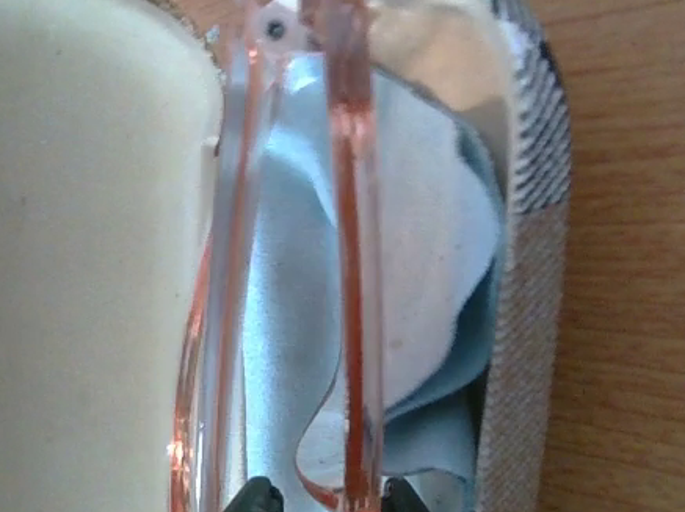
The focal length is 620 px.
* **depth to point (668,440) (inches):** 3.1
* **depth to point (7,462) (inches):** 3.6
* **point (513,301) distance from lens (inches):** 3.0
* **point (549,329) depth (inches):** 3.2
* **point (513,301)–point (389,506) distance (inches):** 1.2
